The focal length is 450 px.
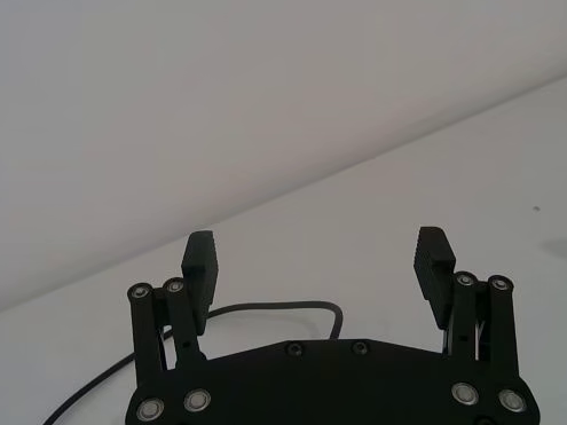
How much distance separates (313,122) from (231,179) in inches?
4.45

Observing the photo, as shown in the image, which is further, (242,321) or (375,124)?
(375,124)

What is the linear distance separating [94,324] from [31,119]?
19.5 centimetres

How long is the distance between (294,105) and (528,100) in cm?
33.7

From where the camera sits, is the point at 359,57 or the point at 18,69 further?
the point at 359,57

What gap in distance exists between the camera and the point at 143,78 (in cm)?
41.9

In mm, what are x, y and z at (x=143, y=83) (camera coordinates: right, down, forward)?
(-129, -119, 421)

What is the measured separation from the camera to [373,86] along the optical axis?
0.53 m

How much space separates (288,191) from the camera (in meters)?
0.54

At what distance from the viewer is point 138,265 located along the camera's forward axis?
0.49m

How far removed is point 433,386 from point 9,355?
0.45 m

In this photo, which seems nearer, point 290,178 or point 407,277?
point 407,277

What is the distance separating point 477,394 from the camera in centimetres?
10.6

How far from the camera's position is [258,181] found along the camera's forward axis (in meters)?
0.51

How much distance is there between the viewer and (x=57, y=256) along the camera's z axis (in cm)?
44.9

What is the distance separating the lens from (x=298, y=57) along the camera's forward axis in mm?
478

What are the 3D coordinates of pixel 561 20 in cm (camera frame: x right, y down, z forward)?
(38.7, -26.8, 60.8)

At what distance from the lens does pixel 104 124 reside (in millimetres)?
418

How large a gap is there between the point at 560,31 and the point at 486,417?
688 mm

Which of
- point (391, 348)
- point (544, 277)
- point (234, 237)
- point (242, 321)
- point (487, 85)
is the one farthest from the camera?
point (487, 85)

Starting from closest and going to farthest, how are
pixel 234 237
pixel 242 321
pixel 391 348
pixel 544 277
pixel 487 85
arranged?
1. pixel 391 348
2. pixel 544 277
3. pixel 242 321
4. pixel 234 237
5. pixel 487 85

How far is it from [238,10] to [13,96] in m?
0.21

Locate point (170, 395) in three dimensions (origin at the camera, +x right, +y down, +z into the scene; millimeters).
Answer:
(-28, 45, 111)
